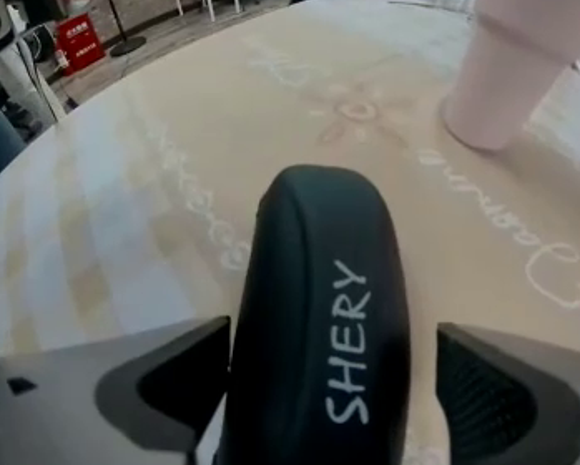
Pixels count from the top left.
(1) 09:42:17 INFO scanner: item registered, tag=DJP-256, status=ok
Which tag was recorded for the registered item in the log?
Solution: DJP-256
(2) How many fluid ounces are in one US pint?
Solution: 16 US fluid ounces
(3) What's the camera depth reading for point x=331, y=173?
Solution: 4.2 inches
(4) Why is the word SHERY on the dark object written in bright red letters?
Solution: The letters spelling SHERY are actually pale, close to white, not red.
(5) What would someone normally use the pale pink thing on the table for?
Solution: It looks like a cup, which is normally used for holding a drink.
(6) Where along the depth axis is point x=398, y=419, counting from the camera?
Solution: 2.6 inches
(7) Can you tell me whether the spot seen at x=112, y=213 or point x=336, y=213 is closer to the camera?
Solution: Point x=336, y=213
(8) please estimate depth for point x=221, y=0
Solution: 86.3 inches
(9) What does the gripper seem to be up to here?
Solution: It seems to be holding or reaching for a black, rounded object with SHERY written on it, at a round table.
